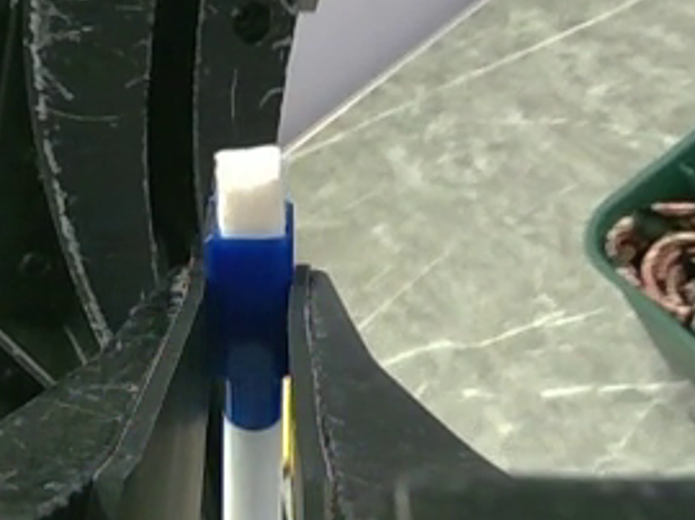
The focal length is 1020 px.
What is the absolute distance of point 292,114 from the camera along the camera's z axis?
815 mm

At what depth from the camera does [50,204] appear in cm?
16.8

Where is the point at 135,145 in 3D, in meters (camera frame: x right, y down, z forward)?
(-0.037, -0.020, 0.171)

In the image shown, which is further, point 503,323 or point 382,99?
point 382,99

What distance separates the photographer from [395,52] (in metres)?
0.822

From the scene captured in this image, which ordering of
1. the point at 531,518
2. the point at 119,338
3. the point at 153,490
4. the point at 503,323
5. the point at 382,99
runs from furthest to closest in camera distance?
1. the point at 382,99
2. the point at 503,323
3. the point at 119,338
4. the point at 153,490
5. the point at 531,518

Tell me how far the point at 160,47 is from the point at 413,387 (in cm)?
41.7

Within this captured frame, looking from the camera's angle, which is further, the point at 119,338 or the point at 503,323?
the point at 503,323

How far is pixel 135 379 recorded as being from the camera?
100 mm

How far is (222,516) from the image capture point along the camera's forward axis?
0.171 m

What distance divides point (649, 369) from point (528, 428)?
6.6 centimetres

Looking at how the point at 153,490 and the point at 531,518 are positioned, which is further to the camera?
the point at 153,490

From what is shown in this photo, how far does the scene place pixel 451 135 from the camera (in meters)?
0.690

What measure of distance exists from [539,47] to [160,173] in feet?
1.856

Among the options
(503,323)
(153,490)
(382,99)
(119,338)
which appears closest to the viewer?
(153,490)

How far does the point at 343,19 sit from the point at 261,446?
0.667 meters

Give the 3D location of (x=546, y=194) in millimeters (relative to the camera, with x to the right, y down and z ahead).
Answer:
(119, -40, 616)

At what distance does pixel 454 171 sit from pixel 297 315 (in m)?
0.552

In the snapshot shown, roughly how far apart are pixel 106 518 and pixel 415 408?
36mm

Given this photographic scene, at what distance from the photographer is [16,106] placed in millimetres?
169

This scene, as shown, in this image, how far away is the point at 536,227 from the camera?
60.4 cm

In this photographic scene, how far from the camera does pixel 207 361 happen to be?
5.21 inches

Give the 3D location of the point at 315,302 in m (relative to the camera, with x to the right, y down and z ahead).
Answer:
(-0.004, 0.005, 0.128)
